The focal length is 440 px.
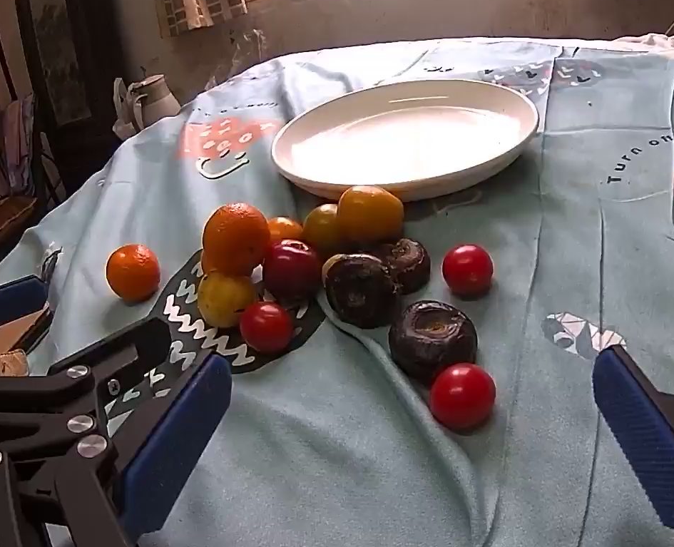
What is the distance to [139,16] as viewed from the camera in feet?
4.586

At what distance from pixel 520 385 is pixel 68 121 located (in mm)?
2028

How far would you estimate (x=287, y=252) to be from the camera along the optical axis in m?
0.276

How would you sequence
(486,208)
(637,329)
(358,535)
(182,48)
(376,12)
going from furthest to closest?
(182,48) > (376,12) > (486,208) > (637,329) > (358,535)

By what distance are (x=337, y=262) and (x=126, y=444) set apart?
0.185 meters

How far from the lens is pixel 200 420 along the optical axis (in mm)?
99

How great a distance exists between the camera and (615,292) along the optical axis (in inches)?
8.38

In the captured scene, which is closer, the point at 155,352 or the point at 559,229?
the point at 155,352

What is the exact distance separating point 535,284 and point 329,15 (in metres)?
1.258

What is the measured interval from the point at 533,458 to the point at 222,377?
0.427ft

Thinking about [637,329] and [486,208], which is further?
[486,208]

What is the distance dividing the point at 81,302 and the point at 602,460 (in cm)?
36.1

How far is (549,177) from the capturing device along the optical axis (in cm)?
31.6

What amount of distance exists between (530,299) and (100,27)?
180.6cm

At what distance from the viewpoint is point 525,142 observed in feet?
1.027

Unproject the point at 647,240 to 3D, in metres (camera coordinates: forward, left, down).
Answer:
(0.231, -0.199, -0.017)

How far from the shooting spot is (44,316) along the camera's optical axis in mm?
328

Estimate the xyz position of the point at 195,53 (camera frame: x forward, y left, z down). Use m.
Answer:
(1.430, 0.562, -0.792)

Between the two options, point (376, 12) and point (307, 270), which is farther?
point (376, 12)

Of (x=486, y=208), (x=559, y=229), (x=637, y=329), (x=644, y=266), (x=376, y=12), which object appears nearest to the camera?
(x=637, y=329)

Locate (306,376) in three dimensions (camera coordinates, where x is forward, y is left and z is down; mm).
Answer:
(233, 18, 56)

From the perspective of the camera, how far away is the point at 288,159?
406mm

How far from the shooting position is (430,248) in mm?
292
